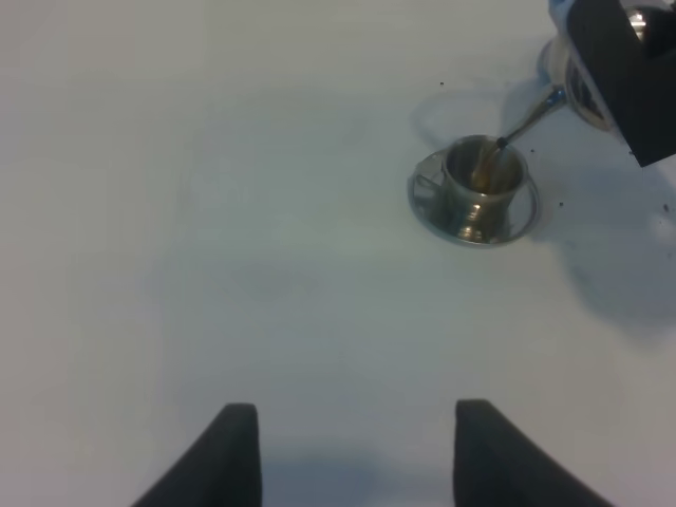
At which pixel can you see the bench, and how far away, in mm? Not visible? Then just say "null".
null
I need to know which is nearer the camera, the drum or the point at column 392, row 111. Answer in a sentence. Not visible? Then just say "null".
null
